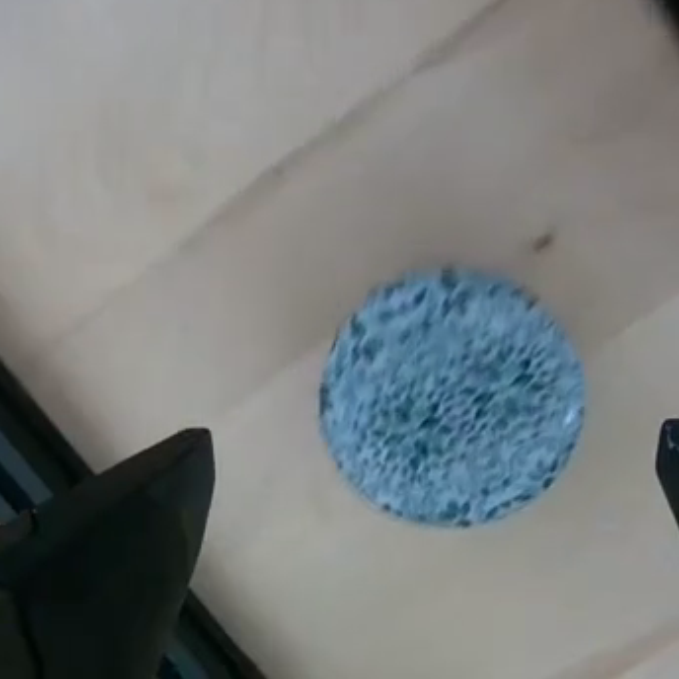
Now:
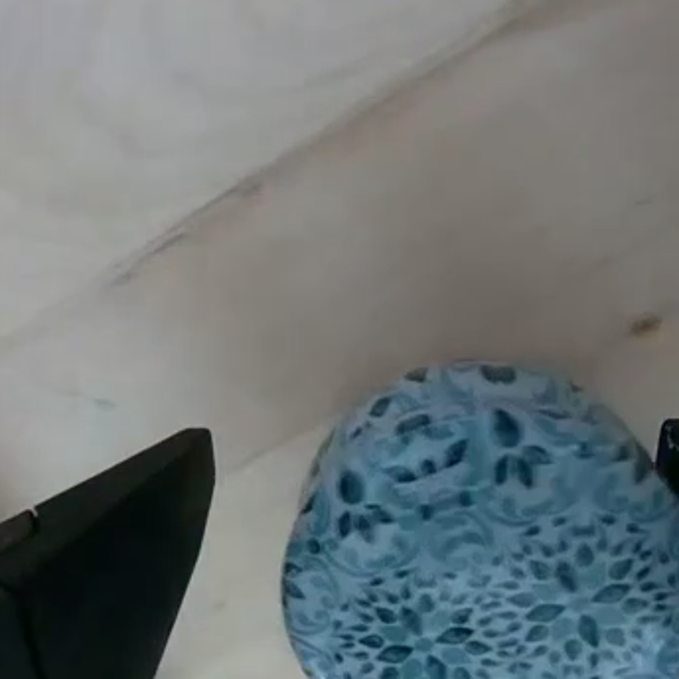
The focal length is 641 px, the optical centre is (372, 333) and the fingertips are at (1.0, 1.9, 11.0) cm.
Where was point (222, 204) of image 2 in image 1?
[258, 184]
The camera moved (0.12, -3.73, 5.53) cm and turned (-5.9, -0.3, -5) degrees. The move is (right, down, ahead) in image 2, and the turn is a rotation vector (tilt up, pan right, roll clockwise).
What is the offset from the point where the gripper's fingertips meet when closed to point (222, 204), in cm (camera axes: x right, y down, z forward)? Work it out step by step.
Match in image 1: (258, 184)
Lens distortion: small
Without the rotation = (258, 184) rotated by (5.9, 0.3, 5) degrees = (275, 103)
Parallax in y = 103 - 204 = -101 px
Pixels from centre = 103 - 333 = -230 px
Depth = (focal length · move down - pixels from centre · move ahead) / parallax = (641 · (-3.73) - (-230) · 5.53) / (-101) = (-2390.93 - (-1271.9)) / (-101) = -1119.03 / (-101) = 11.1 cm
Right of the camera = (x - centre x) · depth / focal length = (222 - 372) · 11.1 / 641 = -2.6 cm
Down from the camera = (y - centre y) · depth / focal length = (204 - 333) · 11.1 / 641 = -2.2 cm
Offset = (right, down, depth) - fingertips = (-2.6, -2.2, 11.1) - (1.0, 1.9, 11.0) = (-3.6, -4.1, 0.1) cm
Between the fingers? no
